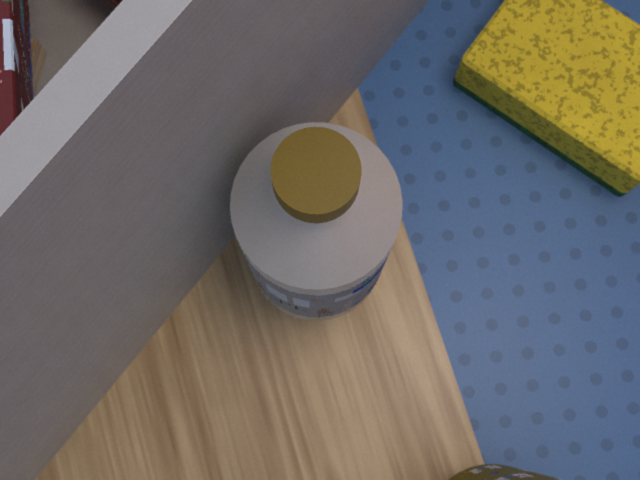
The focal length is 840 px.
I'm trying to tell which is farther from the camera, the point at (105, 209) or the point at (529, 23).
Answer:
point at (529, 23)
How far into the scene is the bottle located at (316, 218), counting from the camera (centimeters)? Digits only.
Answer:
27.9
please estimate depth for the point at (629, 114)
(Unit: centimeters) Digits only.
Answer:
40.3
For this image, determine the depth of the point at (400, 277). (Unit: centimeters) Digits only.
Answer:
41.8
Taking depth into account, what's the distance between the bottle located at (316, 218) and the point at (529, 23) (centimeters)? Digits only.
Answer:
19.6
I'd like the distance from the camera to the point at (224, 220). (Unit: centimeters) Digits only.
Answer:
38.3
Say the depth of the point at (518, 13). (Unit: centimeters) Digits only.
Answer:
41.3
